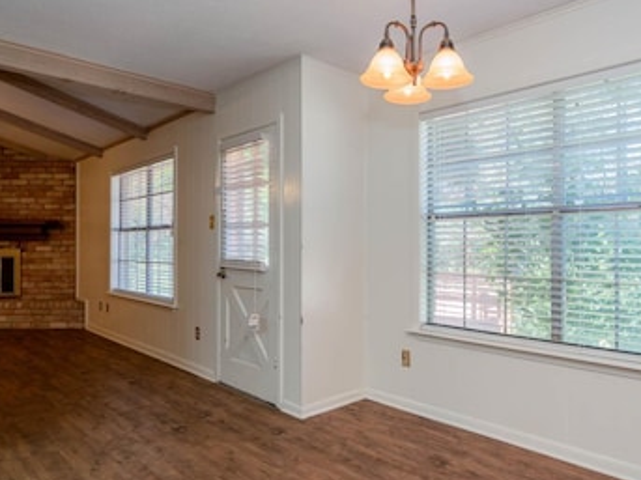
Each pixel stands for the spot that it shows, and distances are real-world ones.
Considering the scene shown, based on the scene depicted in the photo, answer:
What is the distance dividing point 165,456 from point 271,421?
30.2 inches

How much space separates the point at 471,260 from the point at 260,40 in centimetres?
208

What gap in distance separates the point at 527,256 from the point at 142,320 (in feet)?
15.1

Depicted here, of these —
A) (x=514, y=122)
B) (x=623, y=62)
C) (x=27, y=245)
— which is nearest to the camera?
(x=623, y=62)

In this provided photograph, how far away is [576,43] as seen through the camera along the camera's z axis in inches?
105

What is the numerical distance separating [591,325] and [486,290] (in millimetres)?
679

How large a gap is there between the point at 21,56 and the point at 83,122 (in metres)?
2.37

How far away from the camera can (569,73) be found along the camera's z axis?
8.80 feet

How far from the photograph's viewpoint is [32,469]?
2908 mm

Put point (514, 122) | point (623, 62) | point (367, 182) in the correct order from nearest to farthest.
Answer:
1. point (623, 62)
2. point (514, 122)
3. point (367, 182)

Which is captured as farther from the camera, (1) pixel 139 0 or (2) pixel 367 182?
(2) pixel 367 182

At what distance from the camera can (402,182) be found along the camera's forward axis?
3631 millimetres

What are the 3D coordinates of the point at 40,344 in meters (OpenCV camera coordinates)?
(-3.50, 1.31, 6.49)

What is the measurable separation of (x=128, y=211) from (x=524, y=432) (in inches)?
210

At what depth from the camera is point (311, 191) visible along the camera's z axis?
3599 mm

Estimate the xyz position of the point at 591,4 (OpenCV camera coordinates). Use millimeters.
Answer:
(1525, -1322, 2594)

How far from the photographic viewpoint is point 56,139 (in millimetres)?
6619

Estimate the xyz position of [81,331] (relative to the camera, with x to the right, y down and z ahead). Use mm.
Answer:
(-3410, 1312, 7370)

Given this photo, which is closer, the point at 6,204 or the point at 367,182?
the point at 367,182

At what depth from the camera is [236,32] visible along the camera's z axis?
324cm

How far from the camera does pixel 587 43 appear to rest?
2.61m

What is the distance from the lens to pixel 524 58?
114 inches

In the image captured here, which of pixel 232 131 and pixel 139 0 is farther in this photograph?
pixel 232 131
